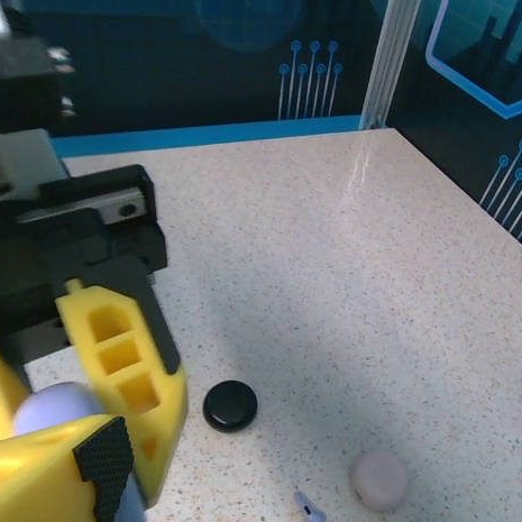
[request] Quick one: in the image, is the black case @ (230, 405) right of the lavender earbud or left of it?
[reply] left
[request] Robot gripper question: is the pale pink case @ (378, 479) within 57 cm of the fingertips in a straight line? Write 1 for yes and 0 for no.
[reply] 1
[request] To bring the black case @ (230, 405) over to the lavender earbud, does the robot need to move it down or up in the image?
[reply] down
